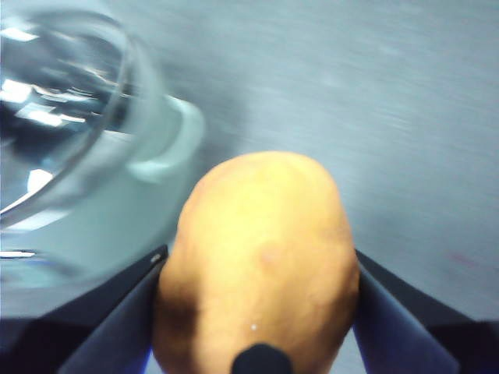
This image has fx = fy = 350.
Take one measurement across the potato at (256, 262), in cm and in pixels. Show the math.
Physical span: about 5.5 cm
Opposite edges: (166, 262), (357, 262)
Span in the image = 357 - 166 = 191 px
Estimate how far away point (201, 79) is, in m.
0.470
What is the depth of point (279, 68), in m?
0.462
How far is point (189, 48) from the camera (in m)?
0.500
